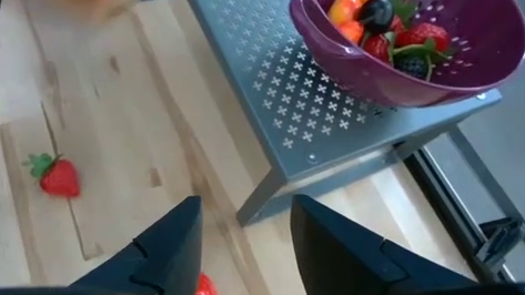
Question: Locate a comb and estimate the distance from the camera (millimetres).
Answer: comb not found

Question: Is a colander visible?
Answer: yes

